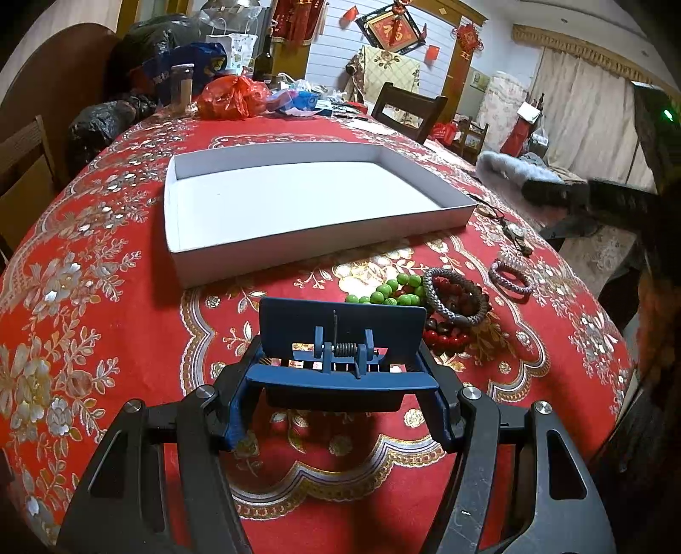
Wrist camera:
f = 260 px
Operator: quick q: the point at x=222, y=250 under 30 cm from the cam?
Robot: yes
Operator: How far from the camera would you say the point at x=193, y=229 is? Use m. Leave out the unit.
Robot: 0.210
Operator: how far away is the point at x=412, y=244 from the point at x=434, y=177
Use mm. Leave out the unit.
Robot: 160
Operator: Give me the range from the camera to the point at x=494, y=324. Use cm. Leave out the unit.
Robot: 19.3
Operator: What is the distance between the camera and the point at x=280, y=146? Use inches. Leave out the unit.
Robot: 13.0
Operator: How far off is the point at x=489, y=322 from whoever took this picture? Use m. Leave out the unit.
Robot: 0.193
